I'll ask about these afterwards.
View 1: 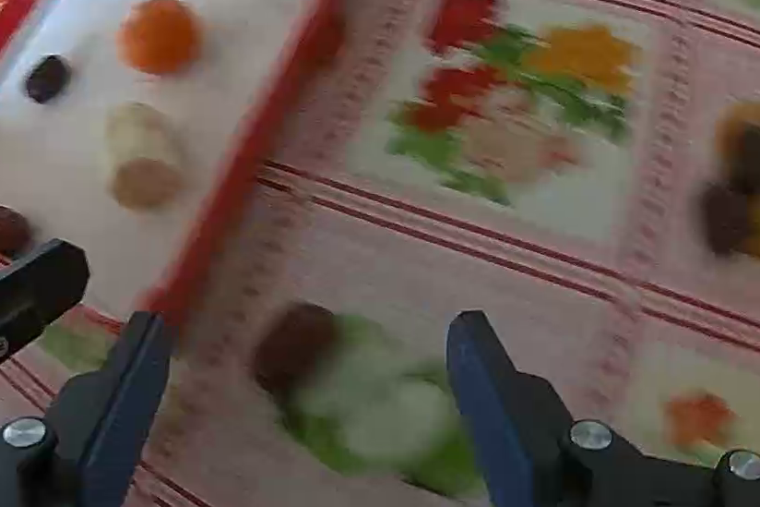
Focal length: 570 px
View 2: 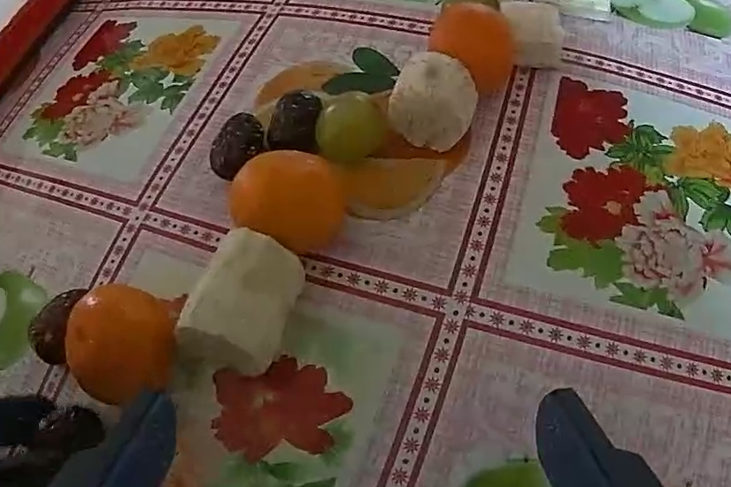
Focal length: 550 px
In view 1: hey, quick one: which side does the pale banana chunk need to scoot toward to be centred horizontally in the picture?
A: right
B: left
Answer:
A
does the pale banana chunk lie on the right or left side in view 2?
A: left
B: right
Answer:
A
